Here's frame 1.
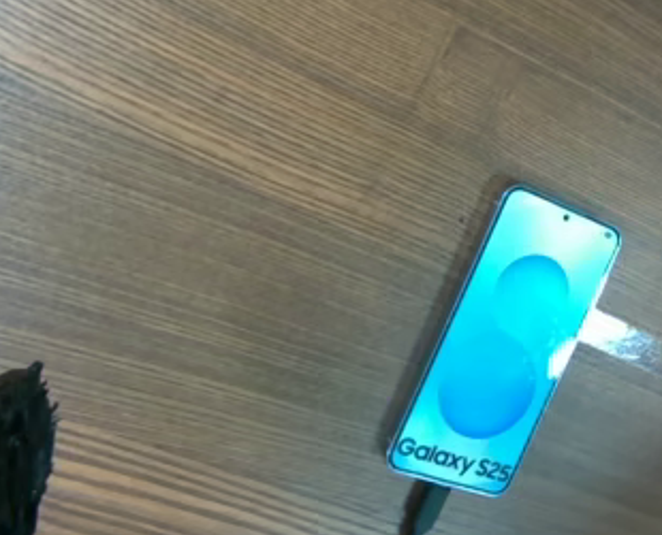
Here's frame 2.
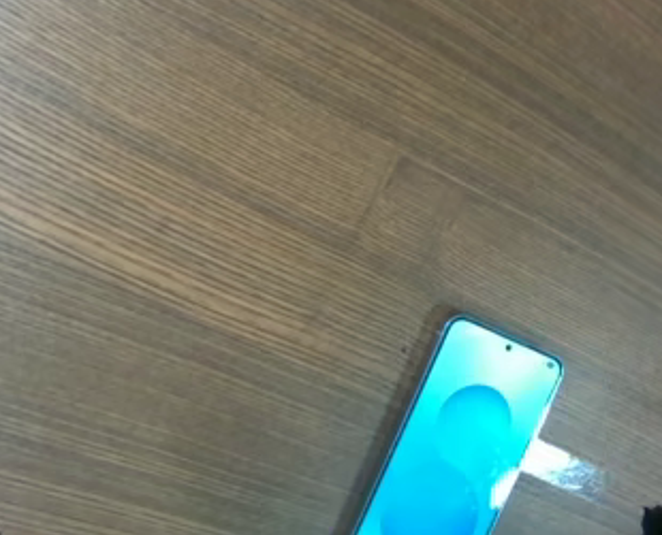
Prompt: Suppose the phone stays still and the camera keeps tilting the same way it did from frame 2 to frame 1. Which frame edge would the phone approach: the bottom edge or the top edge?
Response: the top edge

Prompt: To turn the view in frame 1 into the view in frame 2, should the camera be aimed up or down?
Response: up

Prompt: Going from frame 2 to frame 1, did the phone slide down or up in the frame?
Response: up

